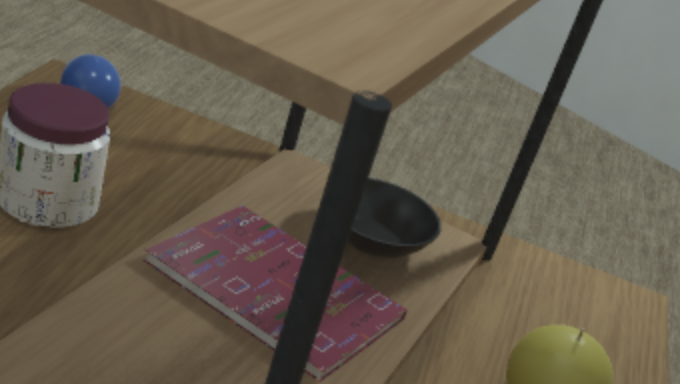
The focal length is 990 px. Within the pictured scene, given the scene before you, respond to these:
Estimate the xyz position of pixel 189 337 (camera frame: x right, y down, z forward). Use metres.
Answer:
(-0.110, 0.105, 0.716)

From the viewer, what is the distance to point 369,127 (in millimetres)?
370

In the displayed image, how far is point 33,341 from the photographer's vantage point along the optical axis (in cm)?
66.9

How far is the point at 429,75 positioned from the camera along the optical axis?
435mm

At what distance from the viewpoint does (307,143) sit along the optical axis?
2.96 metres

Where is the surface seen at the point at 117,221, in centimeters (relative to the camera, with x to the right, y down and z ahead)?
(-18.9, 2.5, 84.3)

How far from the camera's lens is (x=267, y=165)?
966 millimetres

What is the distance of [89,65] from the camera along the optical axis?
95.5 cm

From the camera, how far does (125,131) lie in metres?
0.98

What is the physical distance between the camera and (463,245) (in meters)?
0.94

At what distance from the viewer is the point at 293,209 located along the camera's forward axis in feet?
2.98
